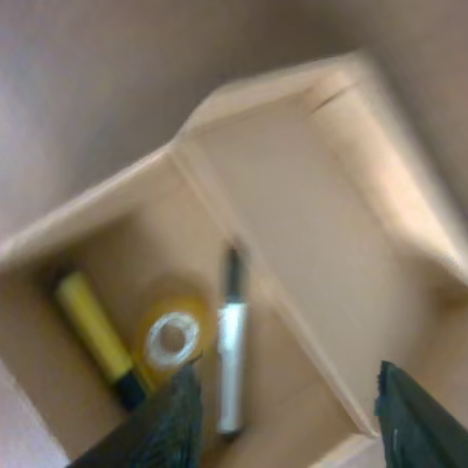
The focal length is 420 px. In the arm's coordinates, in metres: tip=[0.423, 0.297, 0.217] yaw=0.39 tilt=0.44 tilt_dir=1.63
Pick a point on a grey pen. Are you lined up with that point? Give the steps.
Grey pen: pixel (234, 310)
Spot straight below the gripper: (247, 275)
Gap right in the picture ≈ -0.009 m
Gap up in the picture ≈ -0.025 m
Picture right, in the arm's axes = (cos(yaw), sin(yaw)) = (cos(0.39), sin(0.39)) = (0.925, 0.380)
Picture up, in the arm's axes = (-sin(yaw), cos(yaw)) = (-0.380, 0.925)
Move = gap right × picture right + gap up × picture up = -0.009 × (0.925, 0.380) + (-0.025) × (-0.380, 0.925) = (0.001, -0.027) m
Target = tip + move = (0.423, 0.297) + (0.001, -0.027) = (0.424, 0.270) m
Length of the move = √(0.001² + (-0.027)²) = 0.027 m
Lined up (within 0.02 m)? 0.027 ≥ 0.02, so no
